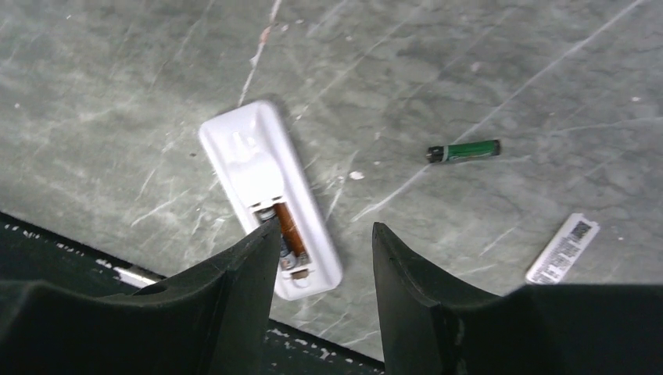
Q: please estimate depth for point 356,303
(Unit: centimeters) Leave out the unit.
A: 25.5
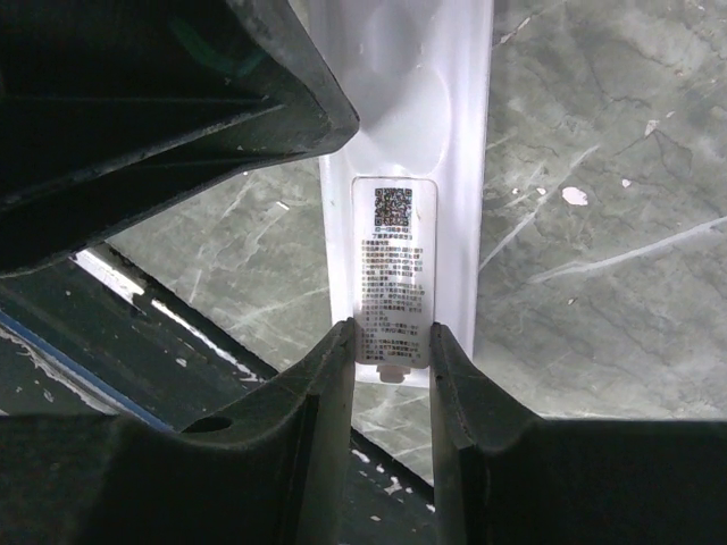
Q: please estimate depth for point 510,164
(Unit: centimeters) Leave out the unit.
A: 14.9
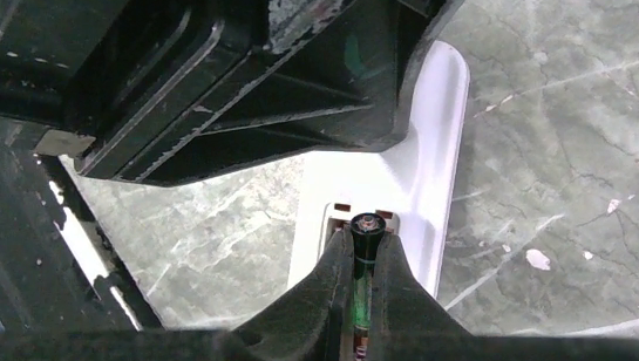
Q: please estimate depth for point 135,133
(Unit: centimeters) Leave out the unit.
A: 8.4
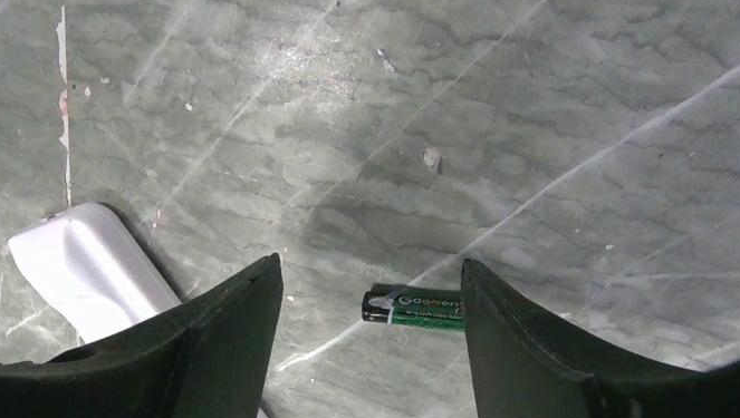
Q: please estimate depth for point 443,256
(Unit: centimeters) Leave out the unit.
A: 15.1
